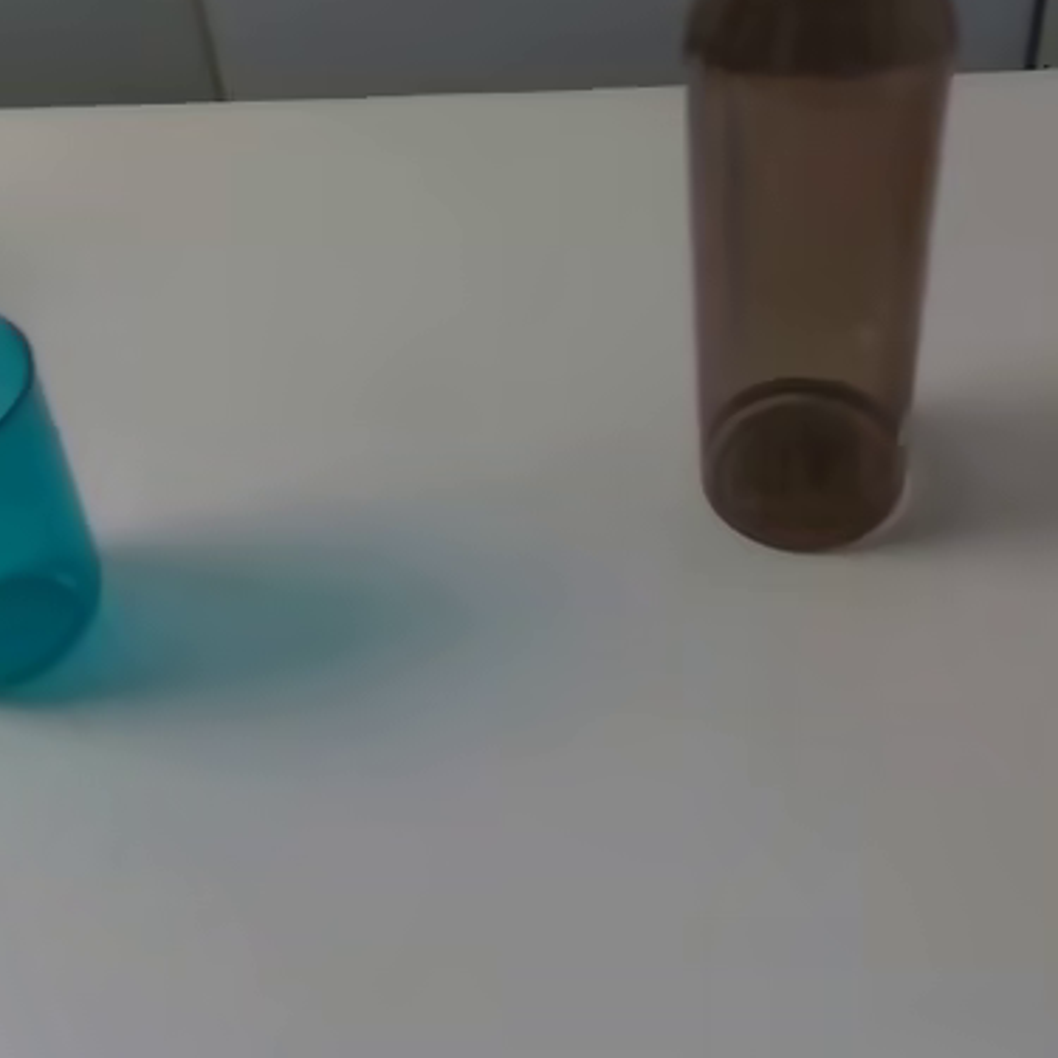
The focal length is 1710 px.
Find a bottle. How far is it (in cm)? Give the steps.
Pixel: (819, 40)
Endpoints: (692, 160), (938, 160)
Span in pixels = 938 − 692 = 246 px
Actual span ≈ 6.1 cm
Depth = focal length × actual span ÷ span in pixels = 1710 × 6.1 ÷ 246 = 42.4 cm
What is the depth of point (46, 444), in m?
0.476
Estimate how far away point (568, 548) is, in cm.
52.5
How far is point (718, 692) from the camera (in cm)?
48.5
